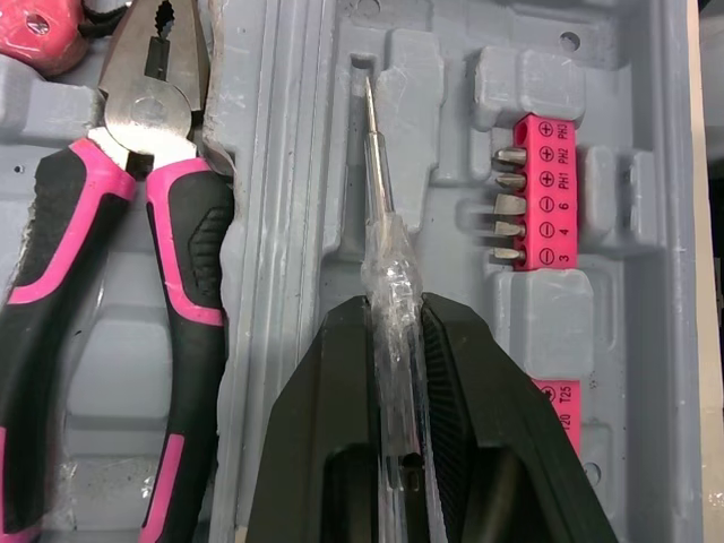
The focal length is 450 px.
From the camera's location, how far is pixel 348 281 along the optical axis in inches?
5.08

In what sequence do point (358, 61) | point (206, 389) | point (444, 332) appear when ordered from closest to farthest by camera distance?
1. point (444, 332)
2. point (206, 389)
3. point (358, 61)

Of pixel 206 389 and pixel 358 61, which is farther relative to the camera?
pixel 358 61

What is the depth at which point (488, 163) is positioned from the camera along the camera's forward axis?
13.8cm

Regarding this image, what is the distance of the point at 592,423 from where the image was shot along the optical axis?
0.447 feet

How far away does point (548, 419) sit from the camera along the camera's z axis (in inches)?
2.50

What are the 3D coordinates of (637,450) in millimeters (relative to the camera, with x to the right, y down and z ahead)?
(85, 55, 134)

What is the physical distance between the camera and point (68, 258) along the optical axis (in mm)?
111

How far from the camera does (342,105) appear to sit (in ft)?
0.42

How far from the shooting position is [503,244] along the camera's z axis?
0.14m

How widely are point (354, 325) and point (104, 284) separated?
0.265 feet

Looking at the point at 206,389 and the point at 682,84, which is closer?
the point at 206,389

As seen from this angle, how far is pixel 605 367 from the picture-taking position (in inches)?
5.46

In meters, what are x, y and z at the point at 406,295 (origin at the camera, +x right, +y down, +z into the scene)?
(0.010, 0.005, 0.093)

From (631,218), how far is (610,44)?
0.07 m

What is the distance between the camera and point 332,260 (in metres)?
0.13

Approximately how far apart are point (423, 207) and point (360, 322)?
53 millimetres

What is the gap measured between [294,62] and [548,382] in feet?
0.38

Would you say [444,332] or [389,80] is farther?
[389,80]

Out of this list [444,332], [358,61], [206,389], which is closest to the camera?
[444,332]

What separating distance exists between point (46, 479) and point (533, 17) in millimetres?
205

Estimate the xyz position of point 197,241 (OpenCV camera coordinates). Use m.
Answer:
(-0.042, -0.008, 0.116)
